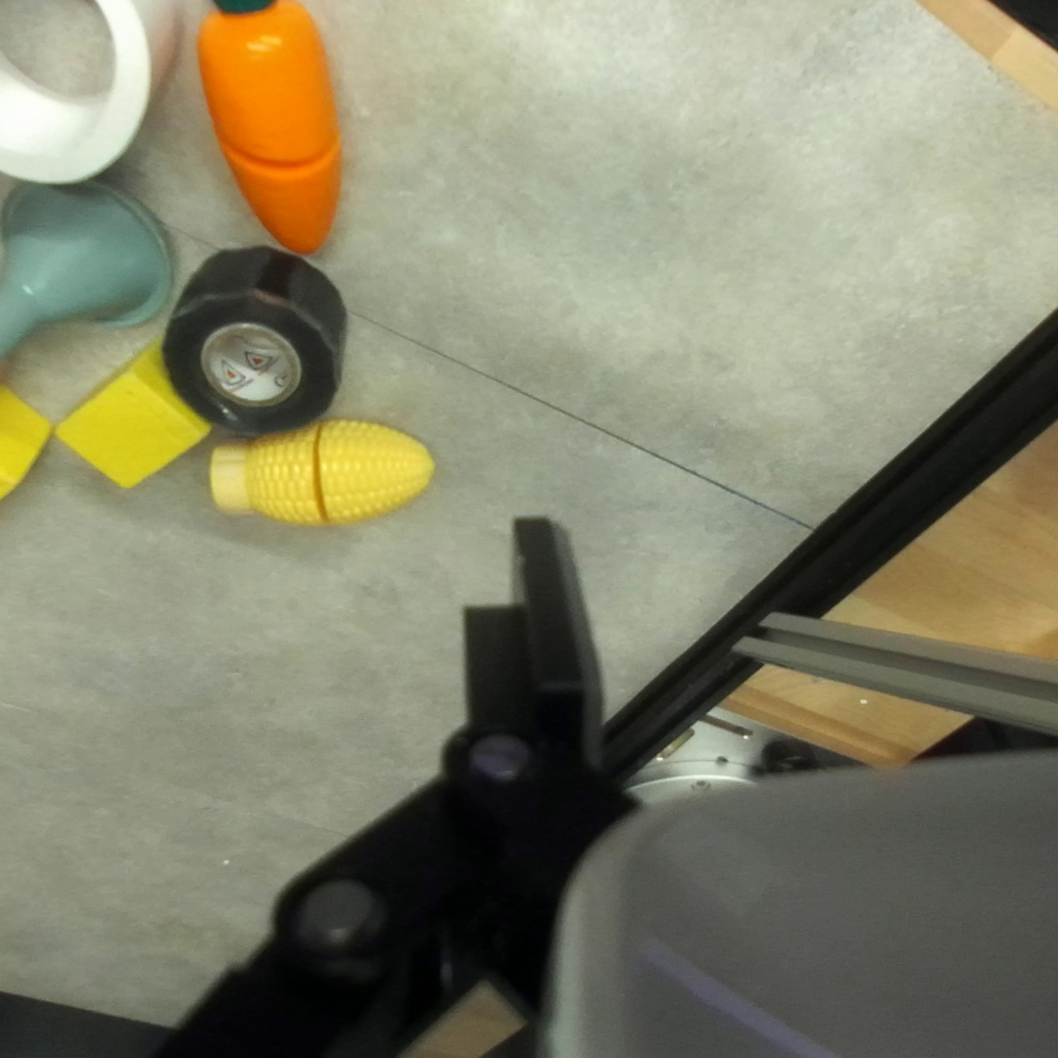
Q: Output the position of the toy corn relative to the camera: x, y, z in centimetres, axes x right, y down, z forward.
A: (-5.3, -2.3, 36.7)
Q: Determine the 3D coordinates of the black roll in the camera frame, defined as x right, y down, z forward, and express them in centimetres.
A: (-5.8, -7.6, 32.5)
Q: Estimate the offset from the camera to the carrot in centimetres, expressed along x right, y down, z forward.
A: (-5.5, -11.3, 28.2)
